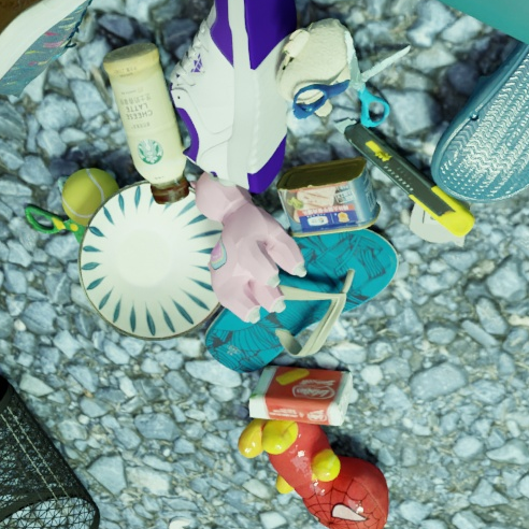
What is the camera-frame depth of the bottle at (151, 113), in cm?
101.6
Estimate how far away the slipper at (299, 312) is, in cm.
113.2
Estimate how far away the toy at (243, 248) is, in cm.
105.4
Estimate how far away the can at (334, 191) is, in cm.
102.7
